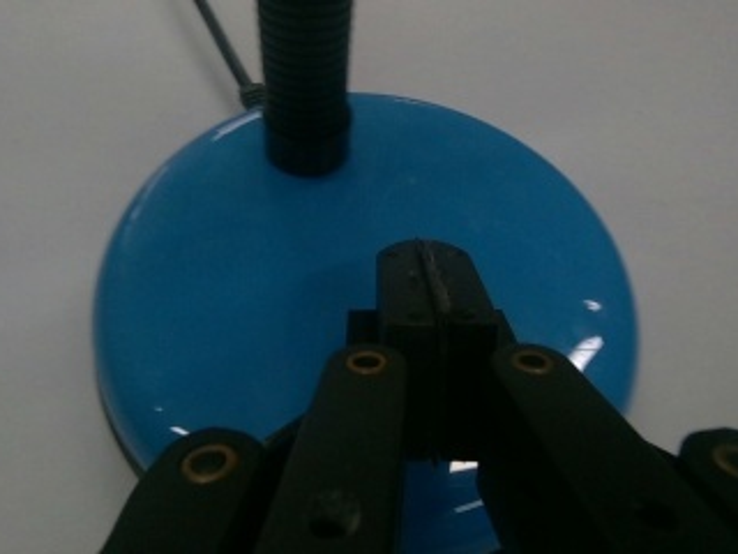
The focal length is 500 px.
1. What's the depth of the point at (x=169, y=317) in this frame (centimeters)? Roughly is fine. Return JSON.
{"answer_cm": 11}
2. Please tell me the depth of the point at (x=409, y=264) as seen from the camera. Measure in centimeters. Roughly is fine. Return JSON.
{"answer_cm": 10}
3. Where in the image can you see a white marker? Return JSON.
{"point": null}
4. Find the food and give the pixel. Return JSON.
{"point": null}
